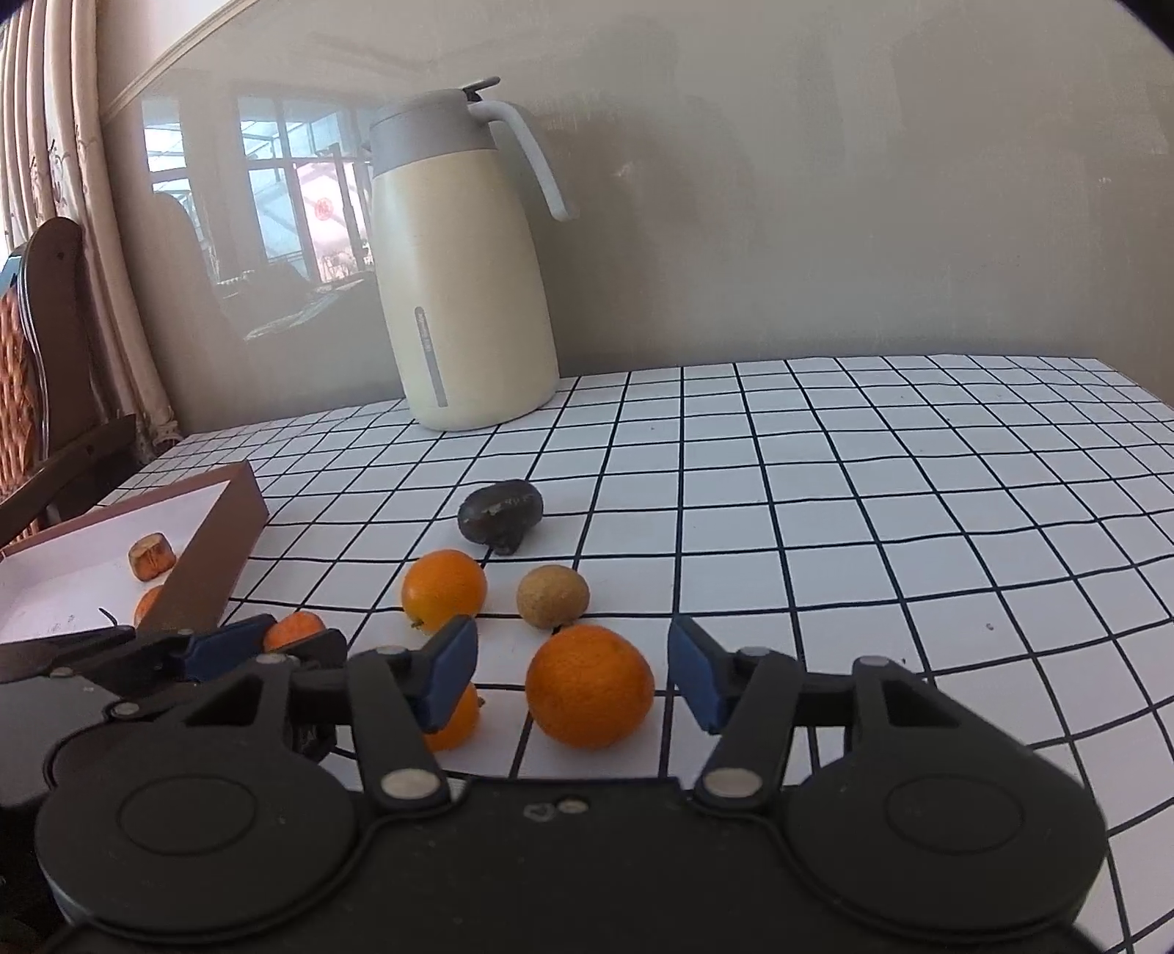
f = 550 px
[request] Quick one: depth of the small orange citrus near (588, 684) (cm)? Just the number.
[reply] 13.1
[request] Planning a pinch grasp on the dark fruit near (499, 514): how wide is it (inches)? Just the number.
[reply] 1.2
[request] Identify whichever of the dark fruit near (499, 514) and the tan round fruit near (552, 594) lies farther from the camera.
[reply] dark fruit
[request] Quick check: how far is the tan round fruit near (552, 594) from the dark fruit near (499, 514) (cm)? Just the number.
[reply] 6.2
